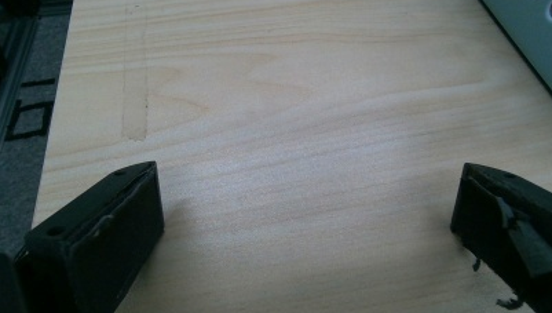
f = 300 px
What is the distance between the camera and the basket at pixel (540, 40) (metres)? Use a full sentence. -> The estimated depth of the basket at pixel (540, 40) from the camera is 0.115 metres.
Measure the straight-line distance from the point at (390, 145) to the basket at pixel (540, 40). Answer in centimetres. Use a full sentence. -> The actual distance between the point at (390, 145) and the basket at pixel (540, 40) is close to 7.5 centimetres.
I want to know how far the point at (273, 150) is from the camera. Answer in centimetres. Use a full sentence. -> The point at (273, 150) has a depth from the camera of 10.9 centimetres.
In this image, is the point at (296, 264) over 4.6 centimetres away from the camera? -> Yes
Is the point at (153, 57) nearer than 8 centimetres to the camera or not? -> No
